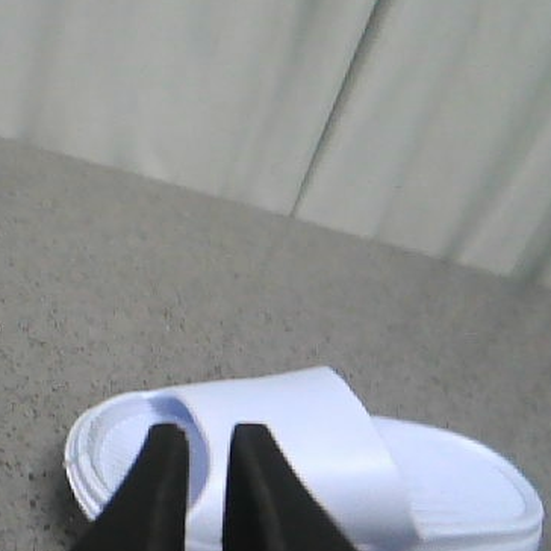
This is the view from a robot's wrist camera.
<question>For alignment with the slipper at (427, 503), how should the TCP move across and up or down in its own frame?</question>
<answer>10.0 centimetres to the right, 14.7 centimetres down</answer>
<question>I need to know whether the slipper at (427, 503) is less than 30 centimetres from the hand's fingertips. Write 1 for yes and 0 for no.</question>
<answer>1</answer>
